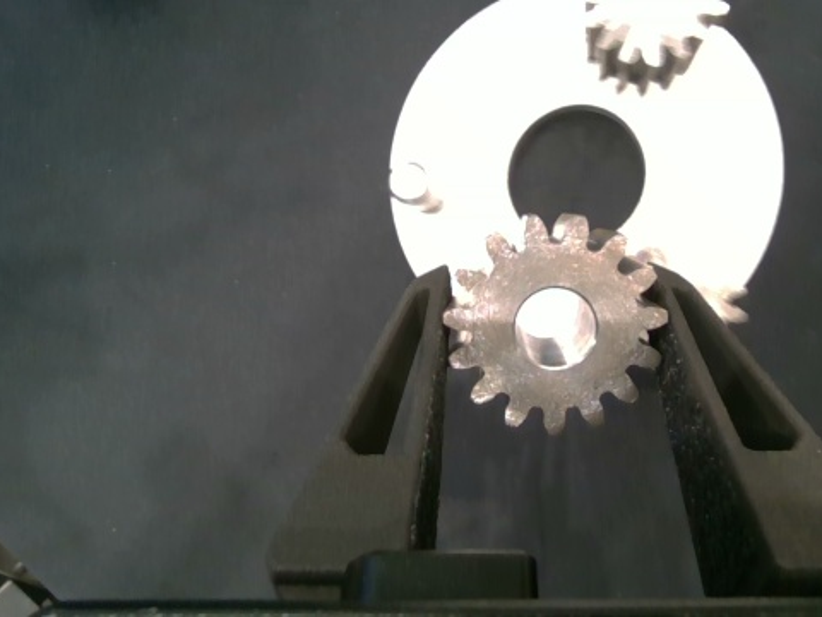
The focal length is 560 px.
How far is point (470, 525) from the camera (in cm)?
22.0
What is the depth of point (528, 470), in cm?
21.6
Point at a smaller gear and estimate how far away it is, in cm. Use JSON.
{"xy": [644, 33], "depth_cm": 16.7}
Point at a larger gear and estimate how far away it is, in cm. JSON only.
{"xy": [552, 362], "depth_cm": 10.6}
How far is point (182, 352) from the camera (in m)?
0.24
